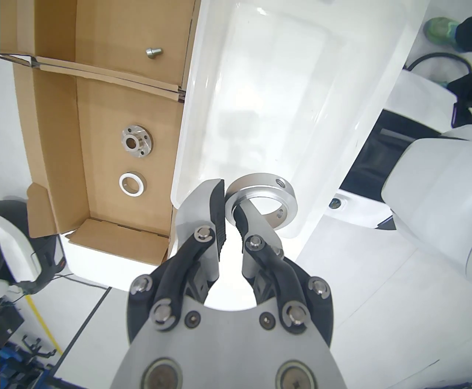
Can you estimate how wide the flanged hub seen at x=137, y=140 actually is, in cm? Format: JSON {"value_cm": 5.9}
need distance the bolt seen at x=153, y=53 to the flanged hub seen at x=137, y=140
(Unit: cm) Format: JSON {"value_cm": 13.2}
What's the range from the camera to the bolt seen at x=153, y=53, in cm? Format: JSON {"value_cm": 24.6}
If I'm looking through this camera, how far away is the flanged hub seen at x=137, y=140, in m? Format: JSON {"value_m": 0.294}
